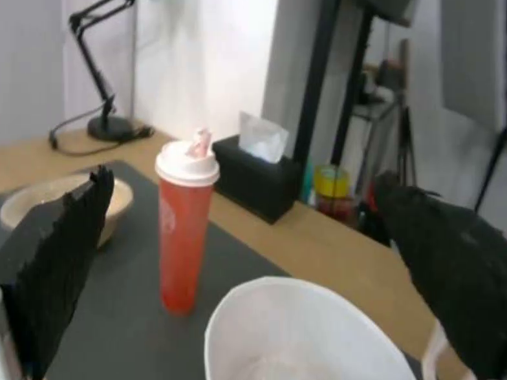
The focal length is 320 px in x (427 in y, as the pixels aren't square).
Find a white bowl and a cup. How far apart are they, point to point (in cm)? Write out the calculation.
White bowl: pixel (279, 330), depth ≈ 43.8 cm
Cup: pixel (188, 176), depth ≈ 41.6 cm
Gap across the image ≈ 20.3 cm
Depth gap = 43.8 − 41.6 = 2.2 cm
Distance = √(gap across the image² + depth gap²) = √(20.3² + 2.2²) = 20.4 cm
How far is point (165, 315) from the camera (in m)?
0.50
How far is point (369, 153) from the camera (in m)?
2.05
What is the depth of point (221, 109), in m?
0.97
